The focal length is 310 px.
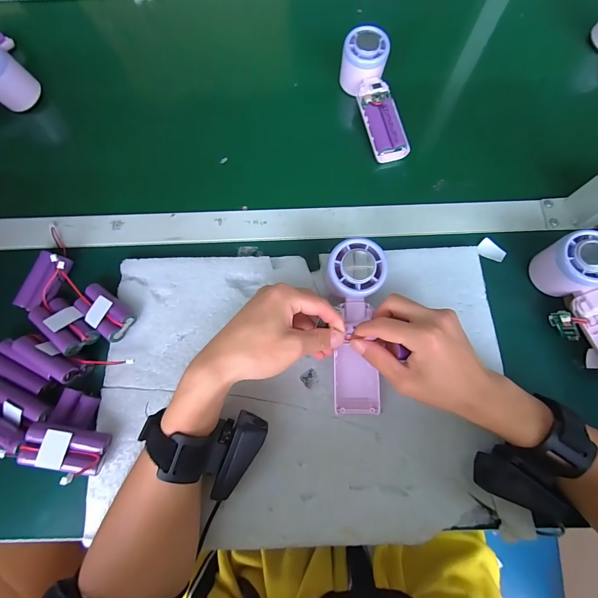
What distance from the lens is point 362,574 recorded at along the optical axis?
36.2 cm

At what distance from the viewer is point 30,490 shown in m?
0.300

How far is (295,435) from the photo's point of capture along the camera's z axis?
1.013 ft

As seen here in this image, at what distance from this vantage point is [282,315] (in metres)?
0.253

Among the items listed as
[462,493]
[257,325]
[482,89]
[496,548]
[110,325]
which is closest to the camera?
[257,325]

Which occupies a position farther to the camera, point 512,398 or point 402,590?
point 402,590

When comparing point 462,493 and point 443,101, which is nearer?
point 462,493

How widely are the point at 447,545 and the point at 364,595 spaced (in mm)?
129

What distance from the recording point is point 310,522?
28.6 cm

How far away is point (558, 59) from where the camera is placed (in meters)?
0.502

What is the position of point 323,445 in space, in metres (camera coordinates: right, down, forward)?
(0.024, 0.142, 0.305)

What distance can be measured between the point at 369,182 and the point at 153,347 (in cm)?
71.3

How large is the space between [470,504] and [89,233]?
0.494 metres

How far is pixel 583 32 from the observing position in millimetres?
462

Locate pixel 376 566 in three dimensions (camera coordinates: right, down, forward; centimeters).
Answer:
(8.9, 30.8, 36.2)

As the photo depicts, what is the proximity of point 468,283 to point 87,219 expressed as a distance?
44.7 cm

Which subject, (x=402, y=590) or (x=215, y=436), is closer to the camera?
(x=215, y=436)

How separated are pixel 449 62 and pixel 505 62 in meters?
0.098

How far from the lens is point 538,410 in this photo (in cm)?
26.2

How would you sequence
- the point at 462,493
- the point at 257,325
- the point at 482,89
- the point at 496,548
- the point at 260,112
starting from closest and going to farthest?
the point at 257,325, the point at 462,493, the point at 482,89, the point at 260,112, the point at 496,548

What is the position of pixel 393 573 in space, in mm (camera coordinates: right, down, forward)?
(108, 313, 359)

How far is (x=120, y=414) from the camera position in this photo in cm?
31.4

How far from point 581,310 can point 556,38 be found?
47.4 centimetres
